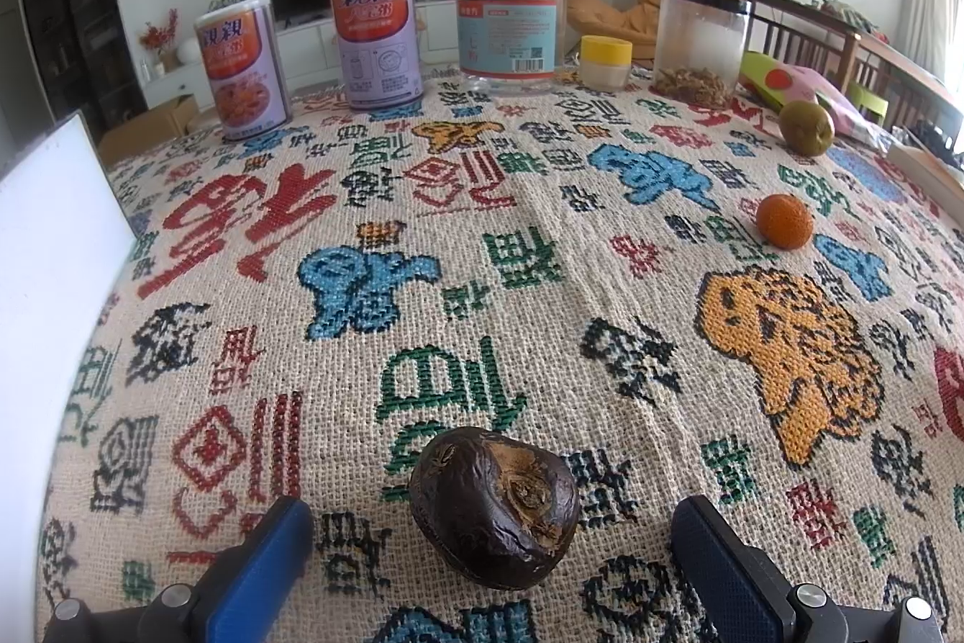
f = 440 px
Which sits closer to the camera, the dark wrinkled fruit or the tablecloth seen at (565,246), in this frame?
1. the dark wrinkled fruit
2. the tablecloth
1. the dark wrinkled fruit

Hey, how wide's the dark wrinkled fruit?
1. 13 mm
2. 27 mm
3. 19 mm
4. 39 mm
4. 39 mm

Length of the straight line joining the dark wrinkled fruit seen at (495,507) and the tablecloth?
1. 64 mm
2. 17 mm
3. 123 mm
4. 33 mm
3. 123 mm

